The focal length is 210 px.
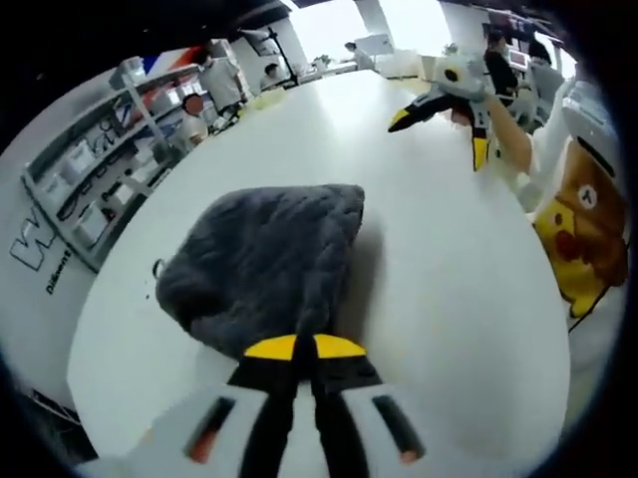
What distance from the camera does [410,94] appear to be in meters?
0.574

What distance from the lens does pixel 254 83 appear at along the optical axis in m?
4.008

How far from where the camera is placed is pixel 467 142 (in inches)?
11.55

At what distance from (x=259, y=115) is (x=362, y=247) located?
3.697 feet

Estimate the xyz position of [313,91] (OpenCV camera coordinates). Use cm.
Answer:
(-1.6, -93.2, 106.8)

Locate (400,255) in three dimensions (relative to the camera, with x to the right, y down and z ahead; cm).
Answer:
(8.6, 1.5, 20.2)

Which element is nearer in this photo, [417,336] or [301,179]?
[417,336]

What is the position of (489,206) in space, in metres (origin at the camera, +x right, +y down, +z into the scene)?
(0.221, -0.043, 0.196)

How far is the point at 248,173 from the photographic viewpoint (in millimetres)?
452

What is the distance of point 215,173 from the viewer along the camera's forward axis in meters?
0.546

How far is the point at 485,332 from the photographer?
12.2 centimetres

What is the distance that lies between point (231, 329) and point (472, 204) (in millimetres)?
292

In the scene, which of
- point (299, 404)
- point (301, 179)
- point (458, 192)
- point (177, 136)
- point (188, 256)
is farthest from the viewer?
point (177, 136)

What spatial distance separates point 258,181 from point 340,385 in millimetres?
401

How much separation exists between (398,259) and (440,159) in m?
0.210

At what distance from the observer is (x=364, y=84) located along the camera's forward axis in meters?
0.873

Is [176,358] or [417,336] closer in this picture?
[417,336]

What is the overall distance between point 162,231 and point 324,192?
0.466 m

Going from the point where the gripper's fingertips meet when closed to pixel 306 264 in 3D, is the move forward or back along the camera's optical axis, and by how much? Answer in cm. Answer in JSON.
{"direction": "forward", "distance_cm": 3.6}

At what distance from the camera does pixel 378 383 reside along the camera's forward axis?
6.6cm

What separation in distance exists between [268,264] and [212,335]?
0.248ft

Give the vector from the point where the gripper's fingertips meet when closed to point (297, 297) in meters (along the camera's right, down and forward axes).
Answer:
(-0.011, -0.010, 0.024)

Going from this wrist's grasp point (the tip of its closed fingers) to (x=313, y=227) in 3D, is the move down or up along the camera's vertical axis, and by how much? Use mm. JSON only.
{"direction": "up", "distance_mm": 62}

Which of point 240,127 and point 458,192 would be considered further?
point 240,127

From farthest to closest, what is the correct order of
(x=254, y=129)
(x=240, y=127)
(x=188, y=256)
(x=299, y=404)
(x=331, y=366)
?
(x=240, y=127), (x=254, y=129), (x=188, y=256), (x=299, y=404), (x=331, y=366)

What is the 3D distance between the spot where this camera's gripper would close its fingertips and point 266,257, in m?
0.071

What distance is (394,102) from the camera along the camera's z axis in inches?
21.04
